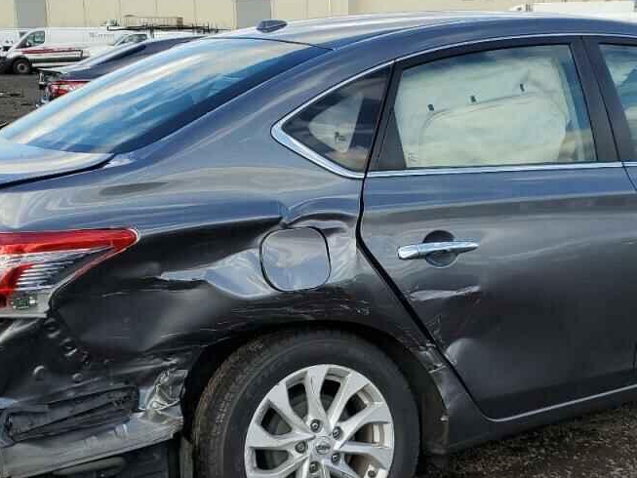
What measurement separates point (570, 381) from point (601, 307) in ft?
0.95

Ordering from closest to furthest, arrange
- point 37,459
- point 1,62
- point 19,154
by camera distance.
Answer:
point 37,459 < point 19,154 < point 1,62

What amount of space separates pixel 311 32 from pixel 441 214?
3.10 ft

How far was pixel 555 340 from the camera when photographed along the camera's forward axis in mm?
3285

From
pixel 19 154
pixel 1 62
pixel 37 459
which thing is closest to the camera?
pixel 37 459

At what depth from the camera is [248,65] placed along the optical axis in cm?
329

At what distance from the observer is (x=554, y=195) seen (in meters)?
3.25

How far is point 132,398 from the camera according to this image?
2761 mm

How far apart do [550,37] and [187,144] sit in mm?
1448

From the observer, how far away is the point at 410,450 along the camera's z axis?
10.2 ft

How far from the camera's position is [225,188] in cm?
282

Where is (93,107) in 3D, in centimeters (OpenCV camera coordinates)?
(-82, -48, 359)

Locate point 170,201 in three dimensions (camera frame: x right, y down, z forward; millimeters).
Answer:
(-416, -105, 2749)

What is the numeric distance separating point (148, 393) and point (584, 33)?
6.80 feet

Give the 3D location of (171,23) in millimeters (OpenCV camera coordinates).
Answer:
(-8372, -12295, 56026)

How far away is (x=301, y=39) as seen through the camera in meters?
3.44

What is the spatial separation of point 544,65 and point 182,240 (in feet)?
5.04

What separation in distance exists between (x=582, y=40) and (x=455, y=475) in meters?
1.71

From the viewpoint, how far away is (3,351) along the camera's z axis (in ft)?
8.66

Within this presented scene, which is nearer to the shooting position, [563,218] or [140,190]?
[140,190]

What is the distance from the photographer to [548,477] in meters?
3.55

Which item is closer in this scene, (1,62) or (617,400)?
(617,400)

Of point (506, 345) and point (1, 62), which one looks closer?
point (506, 345)
